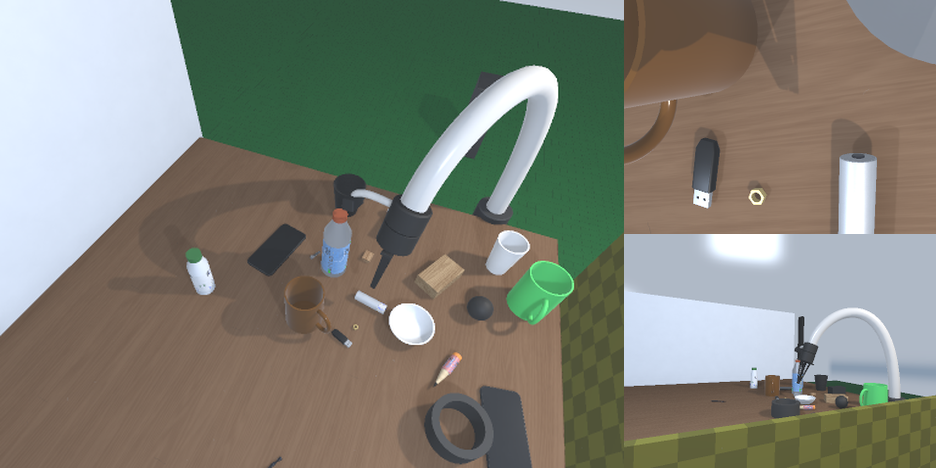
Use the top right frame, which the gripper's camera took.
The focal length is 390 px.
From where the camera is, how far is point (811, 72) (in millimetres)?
232

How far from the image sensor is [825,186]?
0.786 ft

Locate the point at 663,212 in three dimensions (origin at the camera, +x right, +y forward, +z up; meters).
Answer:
(-0.086, 0.290, -0.071)

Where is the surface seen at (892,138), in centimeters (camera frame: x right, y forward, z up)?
(6.4, 22.0, -1.2)

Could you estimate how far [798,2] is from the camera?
22.9 centimetres

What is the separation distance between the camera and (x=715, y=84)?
22.6cm

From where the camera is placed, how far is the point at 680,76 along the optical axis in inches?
7.27

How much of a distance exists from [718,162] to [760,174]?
31 millimetres

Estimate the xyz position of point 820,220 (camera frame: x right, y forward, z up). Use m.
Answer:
(0.026, 0.244, -0.066)

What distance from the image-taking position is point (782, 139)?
0.805ft

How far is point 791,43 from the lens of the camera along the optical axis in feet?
0.768

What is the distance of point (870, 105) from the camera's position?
222mm

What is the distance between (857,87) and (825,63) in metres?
0.023

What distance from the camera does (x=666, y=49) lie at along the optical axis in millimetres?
164
